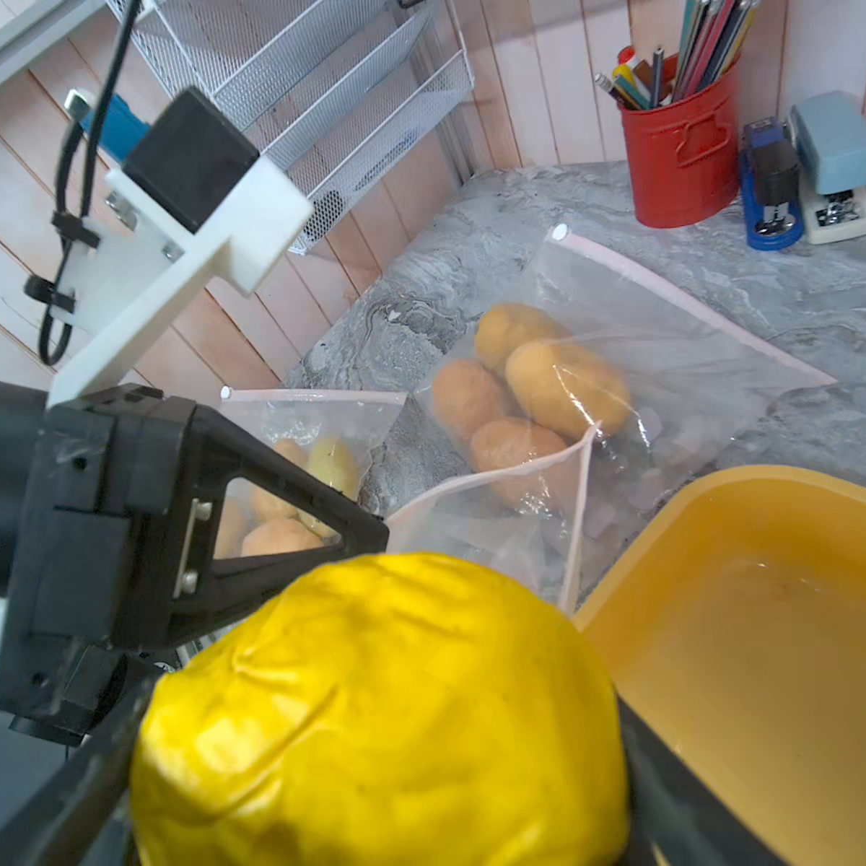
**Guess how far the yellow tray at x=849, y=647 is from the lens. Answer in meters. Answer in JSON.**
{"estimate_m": 0.249}

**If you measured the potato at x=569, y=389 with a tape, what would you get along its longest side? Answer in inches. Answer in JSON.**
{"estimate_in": 3.7}

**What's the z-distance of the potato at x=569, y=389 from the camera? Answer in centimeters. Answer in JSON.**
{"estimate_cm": 35.5}

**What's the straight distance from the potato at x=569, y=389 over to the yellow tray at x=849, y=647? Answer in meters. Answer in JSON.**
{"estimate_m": 0.197}

